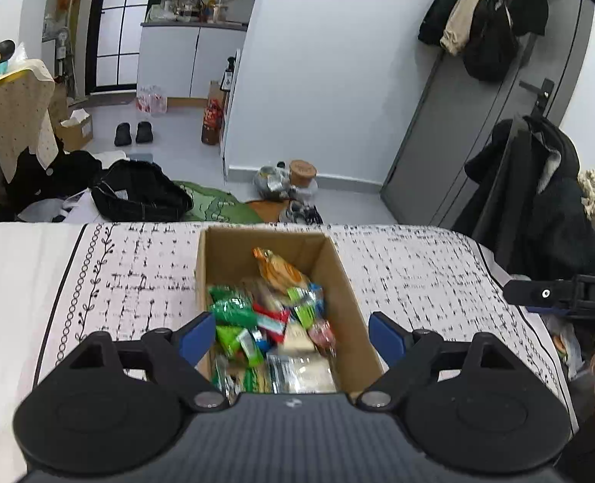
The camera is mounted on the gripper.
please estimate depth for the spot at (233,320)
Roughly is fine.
266mm
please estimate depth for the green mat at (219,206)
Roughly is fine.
1221mm
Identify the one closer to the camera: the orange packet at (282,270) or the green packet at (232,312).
the green packet
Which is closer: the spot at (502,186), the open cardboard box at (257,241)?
the open cardboard box at (257,241)
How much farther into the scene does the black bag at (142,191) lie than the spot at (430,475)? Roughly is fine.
878mm
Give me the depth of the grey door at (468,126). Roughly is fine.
1039mm
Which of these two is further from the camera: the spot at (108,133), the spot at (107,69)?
the spot at (107,69)
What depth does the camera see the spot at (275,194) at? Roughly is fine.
1297mm
